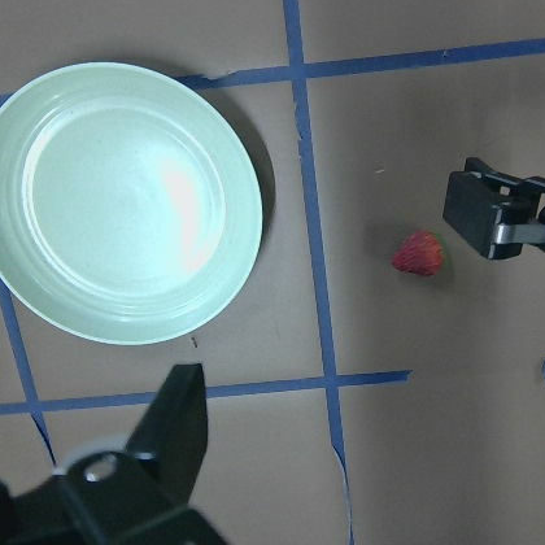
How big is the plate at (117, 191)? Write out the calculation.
Real size ≈ 19.5 cm
Edges: (10, 98), (221, 309)
Apparent size = √((221 − 10)² + (309 − 98)²) = 298 px
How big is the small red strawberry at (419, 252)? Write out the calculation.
Real size ≈ 3.3 cm
Edges: (400, 248), (444, 258)
Apparent size = √((444 − 400)² + (258 − 248)²) = 45 px
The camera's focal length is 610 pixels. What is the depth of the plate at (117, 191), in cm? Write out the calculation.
Depth = focal length × real size ÷ apparent size = 610 × 19.5 ÷ 298 = 39.9 cm
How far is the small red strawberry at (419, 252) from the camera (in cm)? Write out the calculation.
Depth = focal length × real size ÷ apparent size = 610 × 3.3 ÷ 45 = 44.7 cm
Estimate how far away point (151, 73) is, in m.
0.39
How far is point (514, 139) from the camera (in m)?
0.42
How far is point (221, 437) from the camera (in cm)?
48.9
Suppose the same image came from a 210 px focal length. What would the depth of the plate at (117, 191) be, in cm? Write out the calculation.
Depth = focal length × real size ÷ apparent size = 210 × 19.5 ÷ 298 = 13.7 cm
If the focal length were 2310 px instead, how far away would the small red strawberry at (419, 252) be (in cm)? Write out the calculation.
Depth = focal length × real size ÷ apparent size = 2310 × 3.3 ÷ 45 = 169.4 cm
